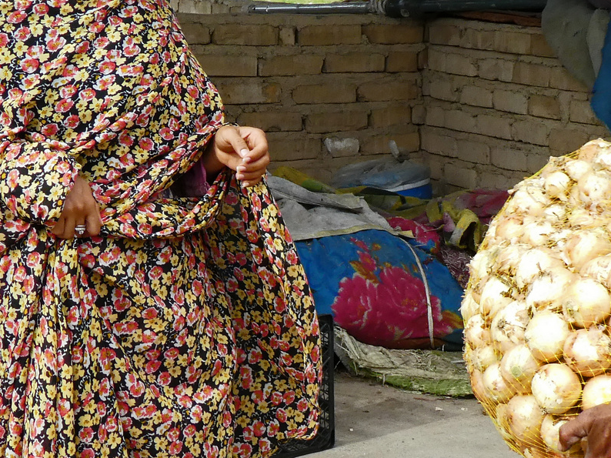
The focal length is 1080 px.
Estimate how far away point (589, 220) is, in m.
1.760
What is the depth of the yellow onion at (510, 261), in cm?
174.5
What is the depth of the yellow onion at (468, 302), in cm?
181.5
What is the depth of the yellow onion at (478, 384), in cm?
169.3
